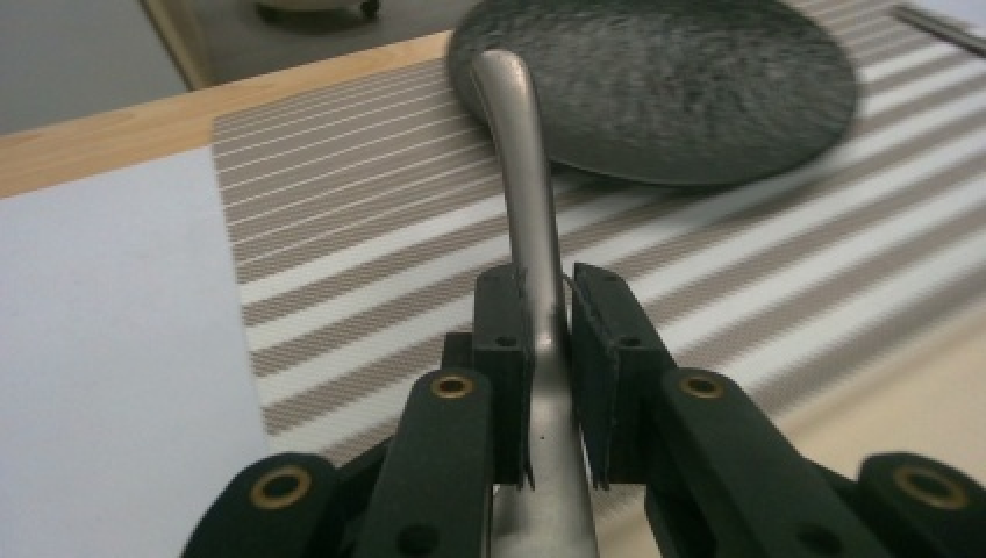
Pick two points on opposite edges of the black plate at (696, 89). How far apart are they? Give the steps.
Real span ~ 19.1 cm
Edge pixels: (456, 93), (856, 93)
Apparent span = 856 - 456 = 400 px
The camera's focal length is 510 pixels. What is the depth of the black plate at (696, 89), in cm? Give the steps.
Distance = focal length * real span / apparent span = 510 * 19.1 / 400 = 24.4 cm
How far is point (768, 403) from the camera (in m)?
0.17
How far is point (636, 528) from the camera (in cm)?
13.4
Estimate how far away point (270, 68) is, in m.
1.47
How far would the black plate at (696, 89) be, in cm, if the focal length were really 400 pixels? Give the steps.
Distance = focal length * real span / apparent span = 400 * 19.1 / 400 = 19.1 cm
